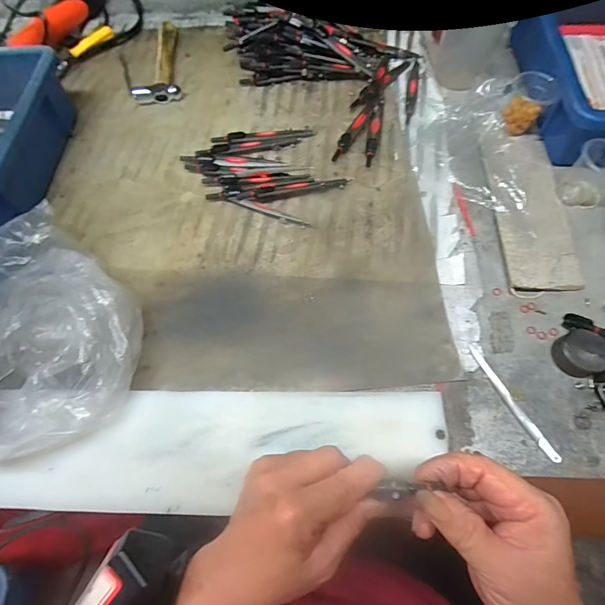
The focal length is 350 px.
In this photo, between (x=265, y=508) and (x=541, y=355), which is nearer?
(x=265, y=508)

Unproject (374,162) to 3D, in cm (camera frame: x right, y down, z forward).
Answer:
(8.7, -17.0, 41.9)

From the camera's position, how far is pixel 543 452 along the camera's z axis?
0.921 feet

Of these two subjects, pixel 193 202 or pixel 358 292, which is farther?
pixel 193 202

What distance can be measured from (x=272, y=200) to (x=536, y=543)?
1.198 ft

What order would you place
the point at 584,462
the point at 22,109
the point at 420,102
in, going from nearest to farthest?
the point at 584,462 < the point at 22,109 < the point at 420,102

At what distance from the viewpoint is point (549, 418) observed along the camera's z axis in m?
0.292

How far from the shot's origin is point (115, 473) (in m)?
0.283

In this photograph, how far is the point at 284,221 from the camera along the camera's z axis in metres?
0.387

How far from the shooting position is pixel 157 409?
29.7 cm

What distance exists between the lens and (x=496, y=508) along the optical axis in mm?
190

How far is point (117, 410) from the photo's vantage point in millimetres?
290

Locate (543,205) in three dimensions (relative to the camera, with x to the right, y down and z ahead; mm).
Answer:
(263, -106, 378)

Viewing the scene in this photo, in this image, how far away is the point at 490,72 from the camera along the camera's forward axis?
45.6cm

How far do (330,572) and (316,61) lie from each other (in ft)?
1.799

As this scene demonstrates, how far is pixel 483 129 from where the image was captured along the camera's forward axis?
381 mm

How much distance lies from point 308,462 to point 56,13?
2.272 ft

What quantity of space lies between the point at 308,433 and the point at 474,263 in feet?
0.772

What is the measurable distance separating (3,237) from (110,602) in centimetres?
32.4

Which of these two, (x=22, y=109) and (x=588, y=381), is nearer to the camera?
(x=588, y=381)

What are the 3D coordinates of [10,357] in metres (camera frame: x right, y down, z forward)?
(-0.258, 0.048, 0.305)

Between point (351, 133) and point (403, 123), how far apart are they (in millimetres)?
71

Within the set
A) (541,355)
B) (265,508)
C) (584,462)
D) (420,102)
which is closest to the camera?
(265,508)
